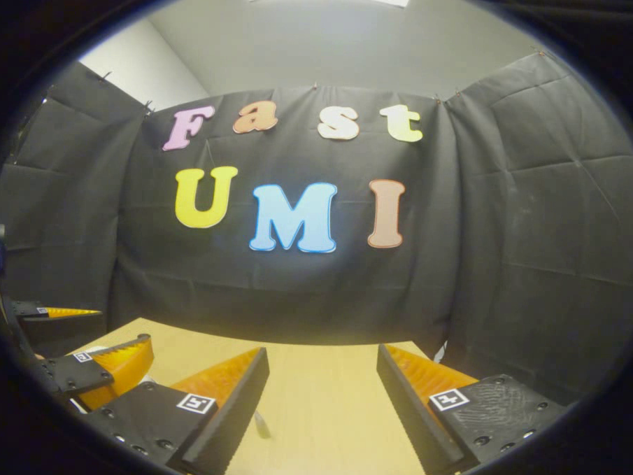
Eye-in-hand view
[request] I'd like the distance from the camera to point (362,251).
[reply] About 0.90 m.
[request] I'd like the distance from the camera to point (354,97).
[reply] About 1.20 m.
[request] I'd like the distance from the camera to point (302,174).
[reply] About 1.00 m.
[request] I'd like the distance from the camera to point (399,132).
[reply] About 1.08 m.
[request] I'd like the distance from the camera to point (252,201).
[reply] About 0.97 m.
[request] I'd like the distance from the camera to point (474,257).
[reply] About 0.77 m.
